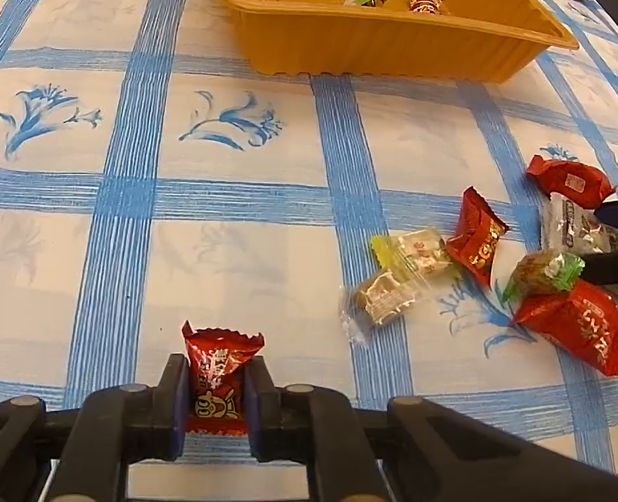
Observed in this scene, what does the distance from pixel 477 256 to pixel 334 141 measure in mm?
105

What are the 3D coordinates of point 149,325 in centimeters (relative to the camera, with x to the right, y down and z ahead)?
(-6.6, 3.1, 19.8)

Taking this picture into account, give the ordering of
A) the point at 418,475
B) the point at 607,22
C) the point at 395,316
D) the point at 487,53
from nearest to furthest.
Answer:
the point at 418,475, the point at 395,316, the point at 487,53, the point at 607,22

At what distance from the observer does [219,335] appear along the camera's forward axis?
15.4 cm

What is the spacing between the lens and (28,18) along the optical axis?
303 millimetres

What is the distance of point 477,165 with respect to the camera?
30.4 centimetres

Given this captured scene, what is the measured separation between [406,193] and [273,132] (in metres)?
0.08

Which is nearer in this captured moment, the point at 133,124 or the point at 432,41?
the point at 133,124

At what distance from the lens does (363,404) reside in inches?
7.88

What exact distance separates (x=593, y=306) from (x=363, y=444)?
0.633 ft

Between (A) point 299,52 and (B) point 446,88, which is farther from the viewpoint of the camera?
(B) point 446,88

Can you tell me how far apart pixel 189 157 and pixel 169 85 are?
0.06 metres

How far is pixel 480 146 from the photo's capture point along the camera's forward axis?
0.32 metres

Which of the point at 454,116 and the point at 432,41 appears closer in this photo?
the point at 432,41

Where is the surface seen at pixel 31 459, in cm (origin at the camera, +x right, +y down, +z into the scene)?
(-4.8, 3.8, 7.3)

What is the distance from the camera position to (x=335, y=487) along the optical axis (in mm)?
67

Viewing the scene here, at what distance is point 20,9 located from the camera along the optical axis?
310 mm

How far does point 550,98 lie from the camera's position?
387mm

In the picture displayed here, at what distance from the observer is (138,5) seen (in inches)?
13.11

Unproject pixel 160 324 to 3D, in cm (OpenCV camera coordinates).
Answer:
(-6.1, 3.1, 20.0)

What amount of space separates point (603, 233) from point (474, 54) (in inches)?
6.02

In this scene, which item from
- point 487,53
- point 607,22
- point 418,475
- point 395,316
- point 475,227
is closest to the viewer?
point 418,475

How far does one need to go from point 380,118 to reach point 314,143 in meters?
0.06
